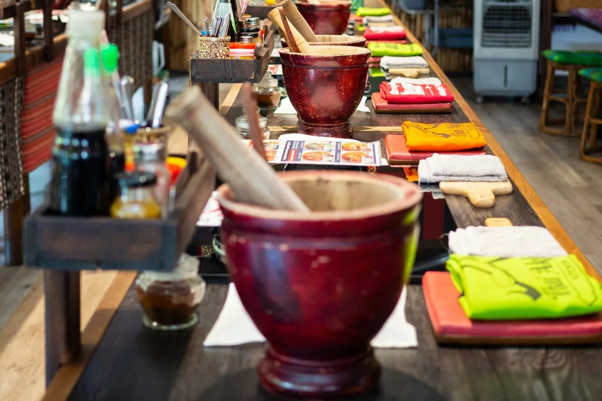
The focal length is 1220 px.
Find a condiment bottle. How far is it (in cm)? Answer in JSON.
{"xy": [81, 125], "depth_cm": 128.3}
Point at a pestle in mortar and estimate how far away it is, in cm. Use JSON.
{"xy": [231, 154], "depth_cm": 128.7}
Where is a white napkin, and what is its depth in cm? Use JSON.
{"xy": [248, 331], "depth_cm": 150.9}
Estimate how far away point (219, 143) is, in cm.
127.3
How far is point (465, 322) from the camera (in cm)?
148.2
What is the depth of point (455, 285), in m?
1.606
